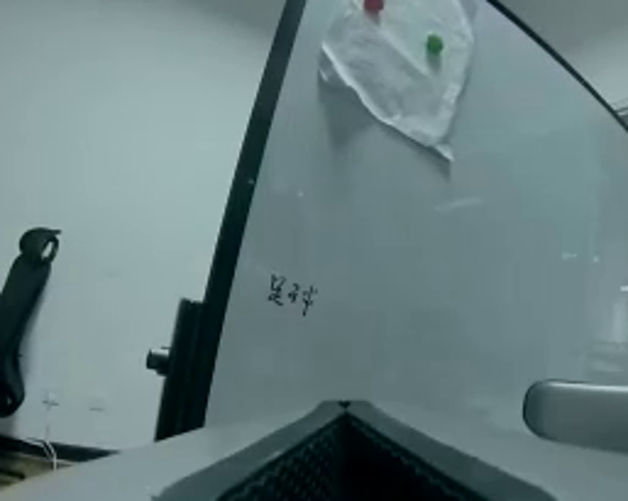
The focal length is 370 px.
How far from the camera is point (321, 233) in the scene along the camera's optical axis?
0.356m

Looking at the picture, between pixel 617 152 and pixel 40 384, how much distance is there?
2532 mm

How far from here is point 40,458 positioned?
1.654 m

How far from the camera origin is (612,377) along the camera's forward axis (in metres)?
0.629

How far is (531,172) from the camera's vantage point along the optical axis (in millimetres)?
508

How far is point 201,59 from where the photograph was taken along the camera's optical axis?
6.634 ft

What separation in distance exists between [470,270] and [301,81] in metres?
0.303

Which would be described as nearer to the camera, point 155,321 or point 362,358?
point 362,358

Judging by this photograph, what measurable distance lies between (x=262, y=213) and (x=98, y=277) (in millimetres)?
1844

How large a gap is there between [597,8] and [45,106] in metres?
3.227

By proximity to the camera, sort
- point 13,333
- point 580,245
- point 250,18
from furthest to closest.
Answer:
point 250,18 → point 13,333 → point 580,245

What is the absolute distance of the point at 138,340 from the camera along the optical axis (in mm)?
1902

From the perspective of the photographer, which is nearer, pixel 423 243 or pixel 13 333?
pixel 423 243

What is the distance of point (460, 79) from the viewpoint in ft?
1.463

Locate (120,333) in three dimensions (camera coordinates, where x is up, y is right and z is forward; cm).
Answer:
(-45.2, -103.2, 186.3)

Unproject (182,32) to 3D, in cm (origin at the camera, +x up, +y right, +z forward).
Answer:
(130.3, -82.1, 196.6)

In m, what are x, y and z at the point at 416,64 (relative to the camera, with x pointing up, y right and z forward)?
(0.232, 0.126, 0.414)

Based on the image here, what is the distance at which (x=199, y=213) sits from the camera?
6.685 feet

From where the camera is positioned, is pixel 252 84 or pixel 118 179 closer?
pixel 118 179

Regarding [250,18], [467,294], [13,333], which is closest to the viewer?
[467,294]

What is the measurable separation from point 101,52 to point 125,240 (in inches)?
42.31

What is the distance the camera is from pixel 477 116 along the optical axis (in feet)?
1.505

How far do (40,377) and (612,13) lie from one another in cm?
376.4
